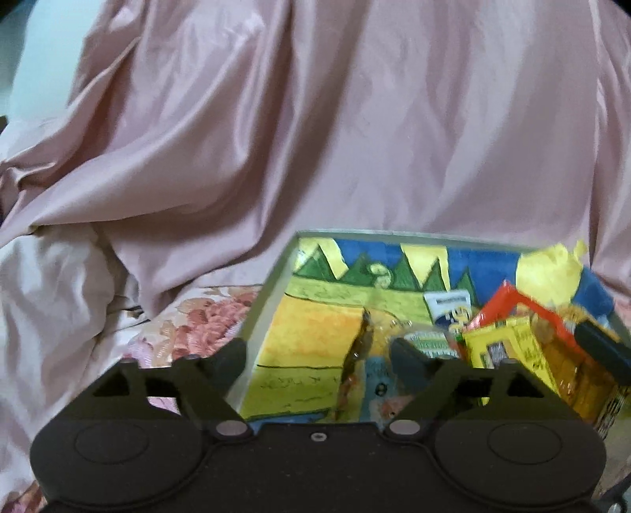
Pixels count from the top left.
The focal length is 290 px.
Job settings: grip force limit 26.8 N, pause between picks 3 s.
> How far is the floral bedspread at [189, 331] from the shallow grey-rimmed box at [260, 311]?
7.7 centimeters
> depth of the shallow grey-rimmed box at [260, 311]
24.1 centimeters
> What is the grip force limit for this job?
The grip force limit is 26.8 N.
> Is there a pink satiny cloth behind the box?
Yes, a pink satiny cloth hangs in folds behind the box.
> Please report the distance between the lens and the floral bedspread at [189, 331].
25.3 centimeters
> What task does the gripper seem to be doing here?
It seems to be picking up or sorting small packets in a shallow box.
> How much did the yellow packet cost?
The photo can't tell us its price.
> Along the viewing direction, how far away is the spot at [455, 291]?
26.9 centimeters
